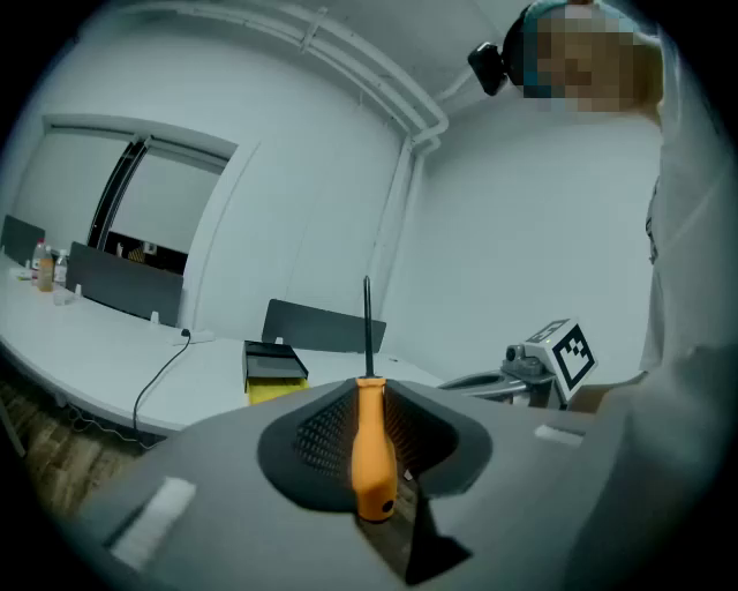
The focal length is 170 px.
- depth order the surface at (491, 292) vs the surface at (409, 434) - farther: the surface at (491, 292)
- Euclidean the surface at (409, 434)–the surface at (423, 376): 1053 mm
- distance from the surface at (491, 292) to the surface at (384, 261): 804 mm
